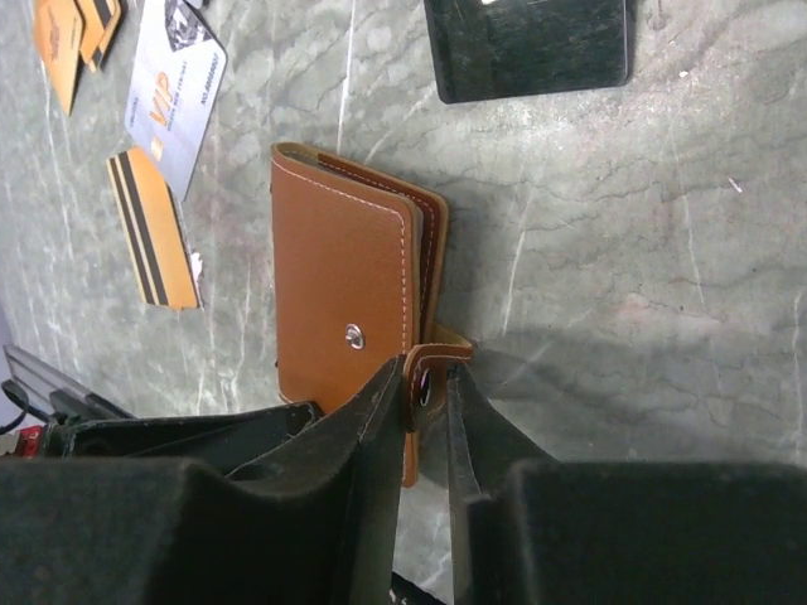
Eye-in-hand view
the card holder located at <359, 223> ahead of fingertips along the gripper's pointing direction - 0.033 m.
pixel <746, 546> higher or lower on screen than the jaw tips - Lower.
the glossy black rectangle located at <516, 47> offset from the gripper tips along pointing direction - 0.049 m.
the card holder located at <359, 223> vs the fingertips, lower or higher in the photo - Higher.
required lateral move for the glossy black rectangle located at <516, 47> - Right.
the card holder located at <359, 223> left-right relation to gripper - Left.
